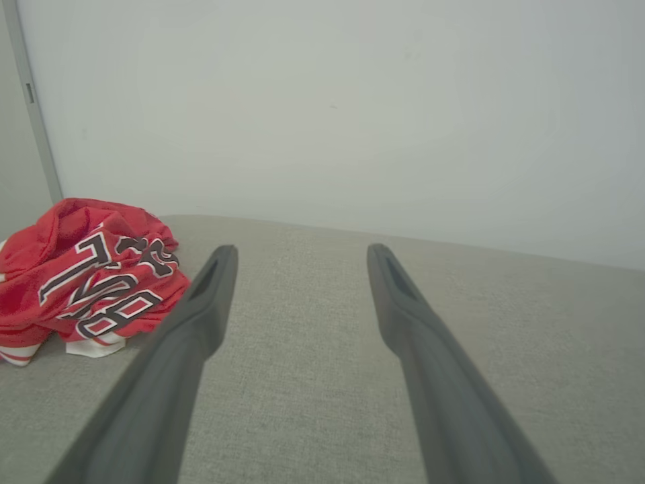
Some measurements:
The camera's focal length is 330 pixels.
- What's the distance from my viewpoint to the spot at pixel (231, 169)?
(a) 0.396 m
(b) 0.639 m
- b
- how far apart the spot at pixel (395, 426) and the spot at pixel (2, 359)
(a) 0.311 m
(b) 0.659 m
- a
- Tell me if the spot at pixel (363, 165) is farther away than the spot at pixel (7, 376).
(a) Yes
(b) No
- a
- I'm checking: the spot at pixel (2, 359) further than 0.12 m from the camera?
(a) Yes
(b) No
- a
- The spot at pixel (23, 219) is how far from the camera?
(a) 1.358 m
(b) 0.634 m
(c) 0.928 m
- b
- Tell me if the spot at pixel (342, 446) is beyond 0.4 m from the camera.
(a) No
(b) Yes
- a
